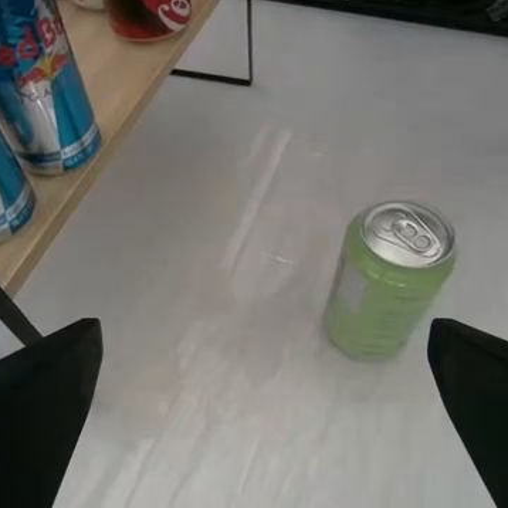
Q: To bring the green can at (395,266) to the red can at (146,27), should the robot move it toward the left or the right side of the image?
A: Left.
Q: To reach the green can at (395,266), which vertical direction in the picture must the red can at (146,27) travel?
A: Down.
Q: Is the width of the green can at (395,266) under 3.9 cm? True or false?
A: False.
